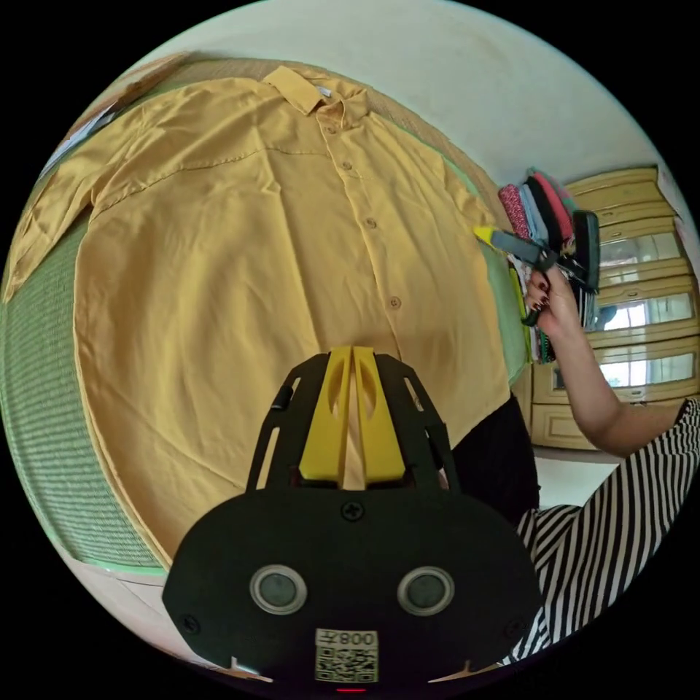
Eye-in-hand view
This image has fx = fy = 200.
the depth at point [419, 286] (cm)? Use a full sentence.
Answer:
From the look of it, point [419, 286] is 21.9 cm from the camera.
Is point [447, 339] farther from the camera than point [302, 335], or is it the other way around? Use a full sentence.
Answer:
Depth comparison of point [447, 339] and point [302, 335]: the farther is point [447, 339].
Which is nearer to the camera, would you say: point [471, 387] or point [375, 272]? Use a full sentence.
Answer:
Of point [471, 387] and point [375, 272], nearest the camera position is point [375, 272].
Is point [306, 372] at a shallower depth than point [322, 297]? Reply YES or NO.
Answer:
YES
